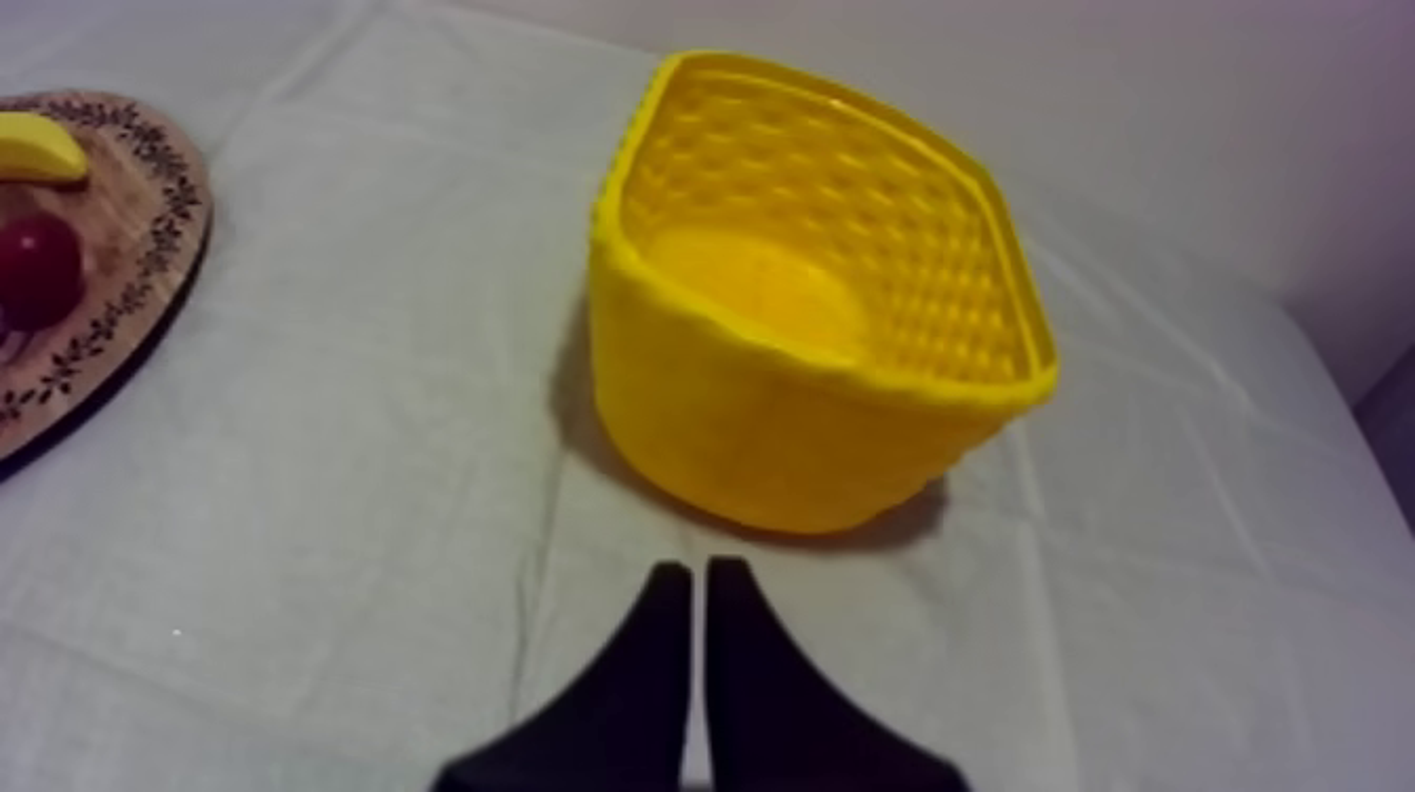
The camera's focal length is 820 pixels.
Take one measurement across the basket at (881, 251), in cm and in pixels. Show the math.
Physical span ≈ 15.7 cm
Edges: (593, 219), (1025, 409)
Span in the image = √((1025 − 593)² + (409 − 219)²) = 472 px
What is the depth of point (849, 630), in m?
0.31
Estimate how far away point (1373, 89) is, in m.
0.56
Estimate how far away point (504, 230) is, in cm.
40.4
